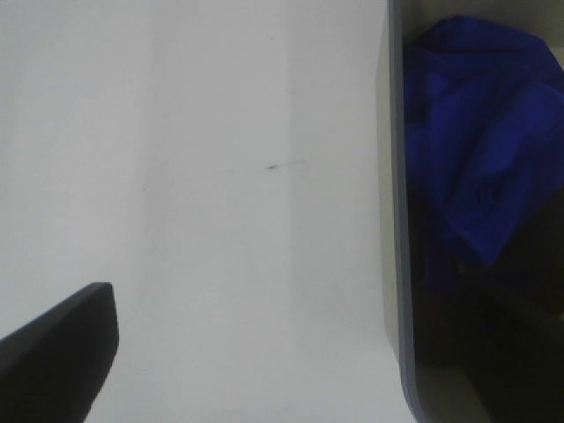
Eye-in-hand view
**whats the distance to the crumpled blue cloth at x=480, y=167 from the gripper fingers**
0.301 m.

